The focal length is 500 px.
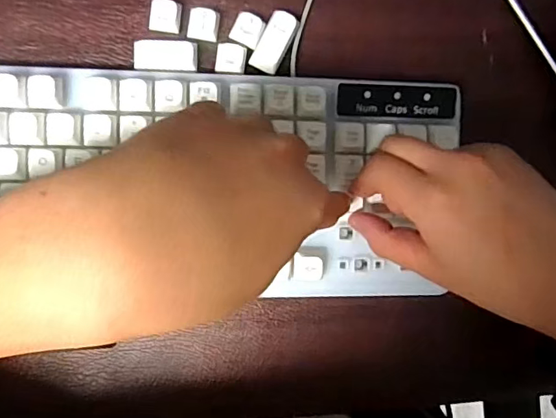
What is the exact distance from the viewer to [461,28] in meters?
0.321

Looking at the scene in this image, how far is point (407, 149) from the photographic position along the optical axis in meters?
0.246

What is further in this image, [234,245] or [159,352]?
[159,352]

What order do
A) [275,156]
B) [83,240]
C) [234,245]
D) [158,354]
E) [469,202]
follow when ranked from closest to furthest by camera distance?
[83,240] → [234,245] → [275,156] → [469,202] → [158,354]

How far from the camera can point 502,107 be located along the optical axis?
328 mm

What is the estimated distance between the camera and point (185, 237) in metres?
0.146

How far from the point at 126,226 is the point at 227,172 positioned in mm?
40

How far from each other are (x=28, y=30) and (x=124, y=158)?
192 mm

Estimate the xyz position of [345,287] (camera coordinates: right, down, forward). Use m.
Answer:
(0.040, 0.047, 0.297)

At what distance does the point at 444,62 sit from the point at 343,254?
143 mm

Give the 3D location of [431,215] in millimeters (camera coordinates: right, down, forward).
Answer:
(70, 3, 226)

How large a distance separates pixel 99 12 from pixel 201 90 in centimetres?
8.3

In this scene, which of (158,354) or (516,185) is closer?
(516,185)

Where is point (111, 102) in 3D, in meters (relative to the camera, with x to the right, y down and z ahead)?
(-0.090, -0.058, 0.271)

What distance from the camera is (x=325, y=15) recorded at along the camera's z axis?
0.309 meters

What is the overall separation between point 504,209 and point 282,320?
148 millimetres

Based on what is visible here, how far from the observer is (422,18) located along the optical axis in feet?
1.046

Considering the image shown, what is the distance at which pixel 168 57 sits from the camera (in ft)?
0.945

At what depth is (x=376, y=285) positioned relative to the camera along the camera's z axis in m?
0.299

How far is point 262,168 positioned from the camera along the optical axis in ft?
0.571

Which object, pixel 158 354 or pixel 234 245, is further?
pixel 158 354

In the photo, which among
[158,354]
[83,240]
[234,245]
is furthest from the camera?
[158,354]

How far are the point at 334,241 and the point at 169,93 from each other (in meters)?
0.127
